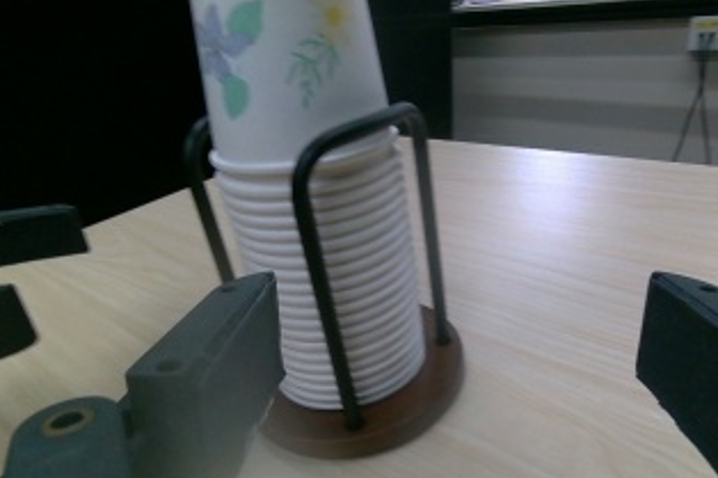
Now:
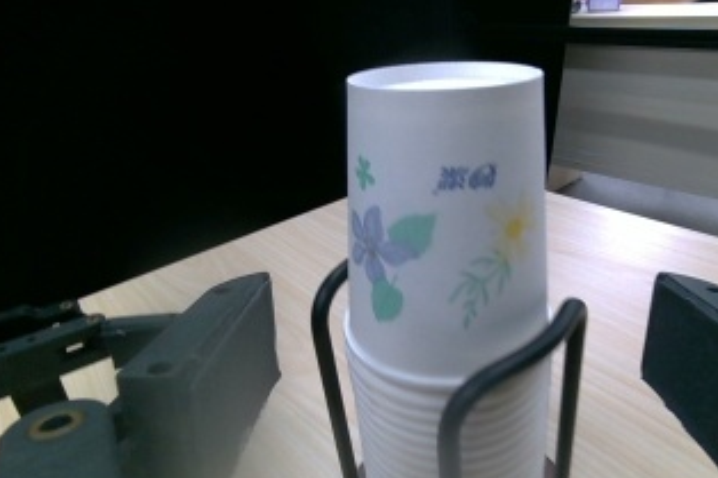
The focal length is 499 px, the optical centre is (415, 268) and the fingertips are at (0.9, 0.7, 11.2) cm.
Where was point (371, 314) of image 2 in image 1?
[226, 117]
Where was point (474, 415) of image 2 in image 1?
[319, 182]
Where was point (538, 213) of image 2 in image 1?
[355, 11]
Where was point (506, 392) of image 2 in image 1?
[353, 176]
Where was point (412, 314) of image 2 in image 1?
[258, 101]
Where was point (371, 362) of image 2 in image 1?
[232, 164]
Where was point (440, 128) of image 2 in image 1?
out of view
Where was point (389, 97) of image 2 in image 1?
out of view
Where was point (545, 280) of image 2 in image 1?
[377, 79]
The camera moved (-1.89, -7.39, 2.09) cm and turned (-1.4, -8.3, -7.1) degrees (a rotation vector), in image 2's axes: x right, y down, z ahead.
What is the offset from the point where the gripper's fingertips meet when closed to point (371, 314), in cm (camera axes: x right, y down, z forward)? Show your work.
Same point in image 1: (226, 117)
Lens distortion: small
Corrected for the turn = (226, 117) rotated by (1.4, 8.3, 7.1) degrees = (323, 93)
Parallax in y = 93 - 314 = -221 px
Pixels from centre = 93 - 268 = -175 px
Depth = (focal length · move down - pixels from centre · move ahead) / parallax = (499 · (-7.39) - (-175) · 2.09) / (-221) = (-3687.61 - (-365.75)) / (-221) = -3321.86 / (-221) = 15.0 cm
Right of the camera = (x - centre x) · depth / focal length = (371 - 415) · 15.0 / 499 = -1.3 cm
Down from the camera = (y - centre y) · depth / focal length = (314 - 268) · 15.0 / 499 = 1.4 cm
From the fingertips = (right, down, depth) - fingertips = (-1.3, 1.4, 15.0) - (0.9, 0.7, 11.2) = (-2.2, 0.7, 3.8) cm
Would the fingertips close on that exact spot? no
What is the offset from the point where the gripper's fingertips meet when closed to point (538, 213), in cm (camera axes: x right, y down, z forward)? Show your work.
Same point in image 1: (355, 11)
Lens distortion: small
Corrected for the turn = (355, 11) rotated by (1.4, 8.3, 7.1) degrees = (460, -5)
Parallax in y = -5 - 213 = -218 px
Pixels from centre = -5 - 268 = -273 px
Depth = (focal length · move down - pixels from centre · move ahead) / parallax = (499 · (-7.39) - (-273) · 2.09) / (-218) = (-3687.61 - (-570.57)) / (-218) = -3117.04 / (-218) = 14.3 cm
Right of the camera = (x - centre x) · depth / focal length = (538 - 415) · 14.3 / 499 = 3.5 cm
Down from the camera = (y - centre y) · depth / focal length = (213 - 268) · 14.3 / 499 = -1.6 cm
From the fingertips = (right, down, depth) - fingertips = (3.5, -1.6, 14.3) - (0.9, 0.7, 11.2) = (2.6, -2.3, 3.1) cm
Would the fingertips close on that exact spot? no
